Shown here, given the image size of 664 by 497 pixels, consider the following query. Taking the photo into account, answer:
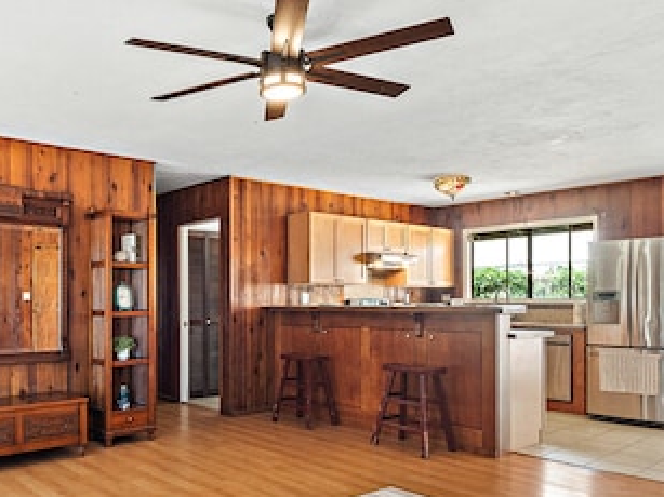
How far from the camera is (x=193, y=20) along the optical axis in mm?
2934

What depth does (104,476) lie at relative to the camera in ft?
12.5

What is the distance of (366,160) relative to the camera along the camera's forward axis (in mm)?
5989

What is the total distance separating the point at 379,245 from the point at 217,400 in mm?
2714

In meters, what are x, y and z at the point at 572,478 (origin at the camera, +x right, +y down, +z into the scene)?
(1.57, 1.56, 4.23)

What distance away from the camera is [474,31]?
10.8ft

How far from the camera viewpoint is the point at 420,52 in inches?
137

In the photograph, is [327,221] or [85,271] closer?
[85,271]

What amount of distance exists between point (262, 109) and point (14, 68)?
1615 millimetres

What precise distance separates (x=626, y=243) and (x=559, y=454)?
8.40 ft

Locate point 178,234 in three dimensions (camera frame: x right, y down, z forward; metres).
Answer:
(-1.85, -0.16, 7.19)

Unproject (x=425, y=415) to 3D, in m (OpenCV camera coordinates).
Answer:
(0.69, 1.30, 4.77)

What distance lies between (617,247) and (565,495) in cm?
344

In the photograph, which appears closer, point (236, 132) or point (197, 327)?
point (236, 132)

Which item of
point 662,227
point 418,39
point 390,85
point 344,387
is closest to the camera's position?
point 418,39

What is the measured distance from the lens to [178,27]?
9.81 ft

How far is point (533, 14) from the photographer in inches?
124

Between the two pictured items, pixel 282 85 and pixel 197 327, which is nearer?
pixel 282 85

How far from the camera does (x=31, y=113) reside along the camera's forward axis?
4.12m

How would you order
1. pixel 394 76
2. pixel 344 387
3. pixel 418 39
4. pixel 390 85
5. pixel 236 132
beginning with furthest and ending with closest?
1. pixel 344 387
2. pixel 236 132
3. pixel 394 76
4. pixel 390 85
5. pixel 418 39

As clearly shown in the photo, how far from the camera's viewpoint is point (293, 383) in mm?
6483

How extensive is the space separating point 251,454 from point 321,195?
3692 millimetres

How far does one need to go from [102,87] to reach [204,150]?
167 cm
